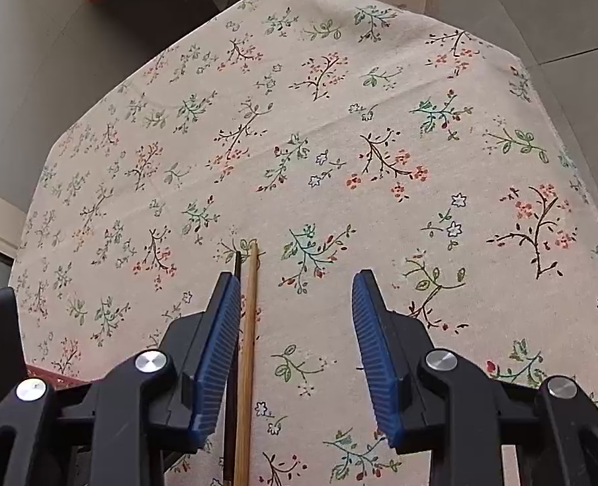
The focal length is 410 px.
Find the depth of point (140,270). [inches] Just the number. 13.3
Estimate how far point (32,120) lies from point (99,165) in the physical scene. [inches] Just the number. 15.7
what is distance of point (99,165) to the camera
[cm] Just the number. 44.3
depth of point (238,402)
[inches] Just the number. 9.6
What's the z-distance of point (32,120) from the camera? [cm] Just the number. 66.5
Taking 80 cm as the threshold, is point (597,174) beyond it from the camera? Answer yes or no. No
